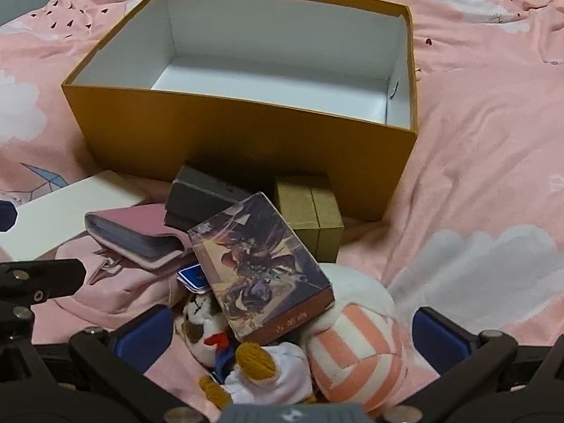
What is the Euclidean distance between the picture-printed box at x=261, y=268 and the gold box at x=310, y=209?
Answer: 0.069 m
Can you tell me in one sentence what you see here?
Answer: A large open box with a white inside sits on pink bedding, with small boxes, a pink wallet-like item and some soft toys piled in front of it.
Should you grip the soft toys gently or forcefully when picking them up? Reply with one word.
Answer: Gently
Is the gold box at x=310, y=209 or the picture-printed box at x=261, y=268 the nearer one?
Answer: The picture-printed box
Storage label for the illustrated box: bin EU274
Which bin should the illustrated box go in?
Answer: The illustrated box should go in bin EU274.
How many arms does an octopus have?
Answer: An octopus has eight arms.
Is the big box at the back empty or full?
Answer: The big box looks empty.
